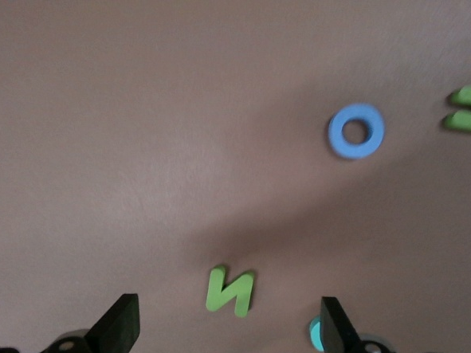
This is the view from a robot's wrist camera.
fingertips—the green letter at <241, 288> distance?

It's 48 millimeters.

